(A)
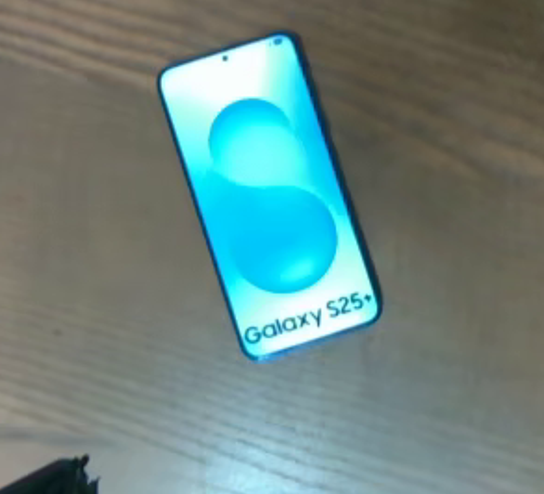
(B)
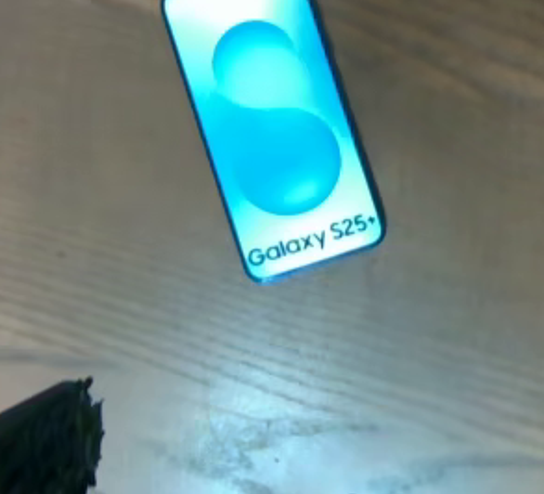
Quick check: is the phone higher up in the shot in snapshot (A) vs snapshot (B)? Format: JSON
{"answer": "no"}
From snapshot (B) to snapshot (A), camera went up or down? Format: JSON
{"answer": "up"}
